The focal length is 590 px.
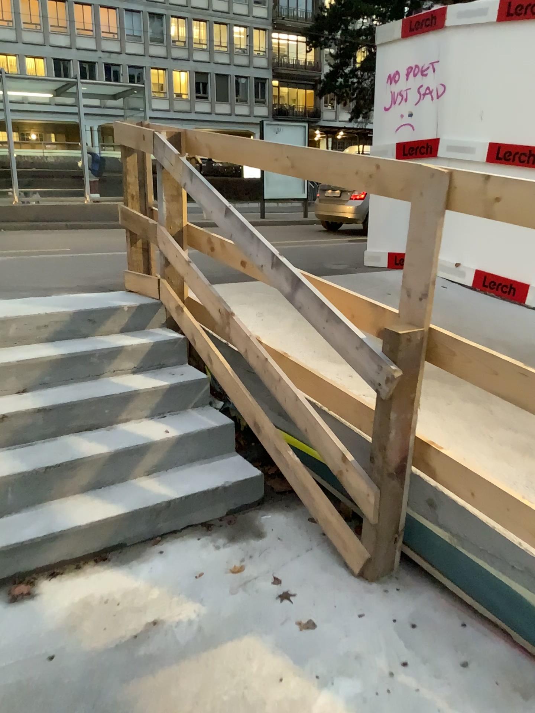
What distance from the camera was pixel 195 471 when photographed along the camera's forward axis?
2859 mm

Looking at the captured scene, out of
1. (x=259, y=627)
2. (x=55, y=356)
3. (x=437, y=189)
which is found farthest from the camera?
(x=55, y=356)

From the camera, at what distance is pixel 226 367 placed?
309 centimetres

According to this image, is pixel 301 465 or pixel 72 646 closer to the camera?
pixel 72 646

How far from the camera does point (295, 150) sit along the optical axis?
2.54 meters

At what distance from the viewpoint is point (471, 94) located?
15.0 ft

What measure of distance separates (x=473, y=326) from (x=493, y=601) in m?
2.21

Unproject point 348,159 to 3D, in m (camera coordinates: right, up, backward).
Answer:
(0.31, 0.72, -2.26)

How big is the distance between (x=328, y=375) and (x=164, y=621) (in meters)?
1.28

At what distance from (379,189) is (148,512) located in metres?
1.63

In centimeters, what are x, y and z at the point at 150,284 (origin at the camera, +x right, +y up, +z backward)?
(-76, 42, -389)

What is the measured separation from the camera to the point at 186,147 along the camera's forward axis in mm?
3090

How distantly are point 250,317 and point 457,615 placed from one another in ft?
6.82

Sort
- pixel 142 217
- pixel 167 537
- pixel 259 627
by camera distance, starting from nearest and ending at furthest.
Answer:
pixel 259 627 → pixel 167 537 → pixel 142 217

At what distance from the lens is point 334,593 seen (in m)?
2.21

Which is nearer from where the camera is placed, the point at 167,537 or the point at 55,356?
the point at 167,537

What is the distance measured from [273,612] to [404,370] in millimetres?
986

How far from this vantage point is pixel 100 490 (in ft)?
8.70

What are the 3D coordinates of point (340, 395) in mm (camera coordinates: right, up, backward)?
(323, -206, -2598)

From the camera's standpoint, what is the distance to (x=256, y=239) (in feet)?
8.46

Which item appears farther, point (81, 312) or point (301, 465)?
point (81, 312)

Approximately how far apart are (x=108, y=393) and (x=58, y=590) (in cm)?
101

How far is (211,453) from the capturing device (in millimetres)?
2998
